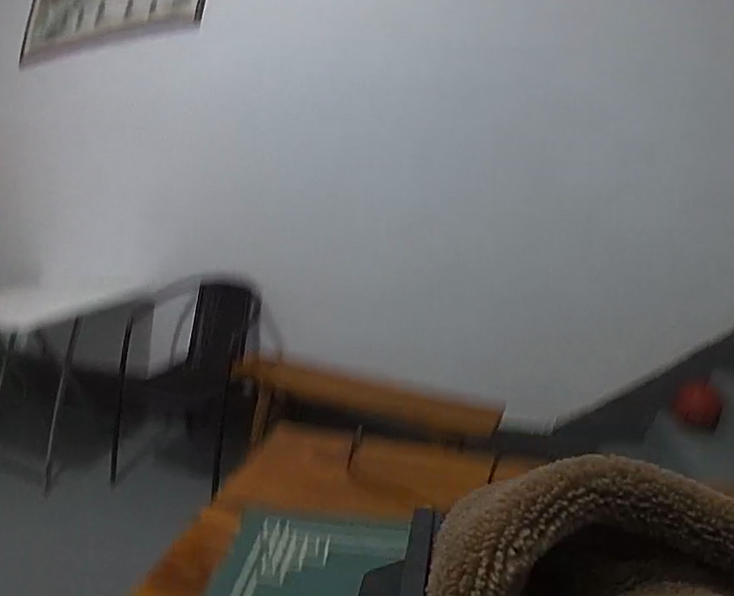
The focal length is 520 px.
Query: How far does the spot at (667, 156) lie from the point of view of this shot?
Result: 1716 mm
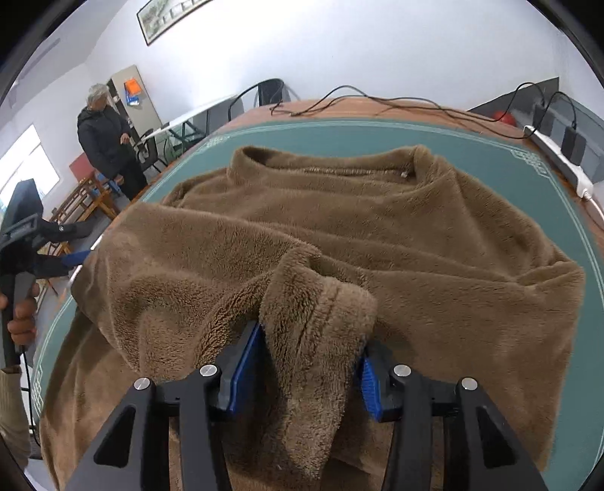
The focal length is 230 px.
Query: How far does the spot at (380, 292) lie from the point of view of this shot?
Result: 132 mm
